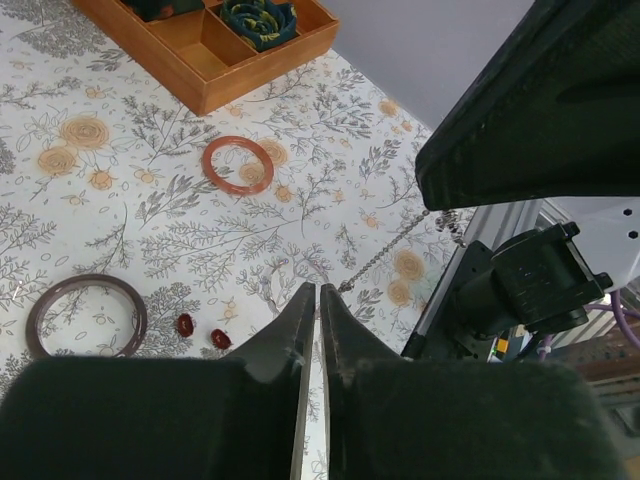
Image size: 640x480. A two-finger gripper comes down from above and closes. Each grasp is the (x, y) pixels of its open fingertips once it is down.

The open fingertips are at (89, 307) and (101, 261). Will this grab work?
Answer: Yes

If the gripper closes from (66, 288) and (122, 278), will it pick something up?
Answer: No

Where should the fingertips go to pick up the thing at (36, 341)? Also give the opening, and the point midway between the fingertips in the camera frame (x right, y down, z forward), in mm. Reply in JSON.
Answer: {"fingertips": [[95, 302], [102, 264]], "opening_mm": 32, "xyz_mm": [-176, 30, 304]}

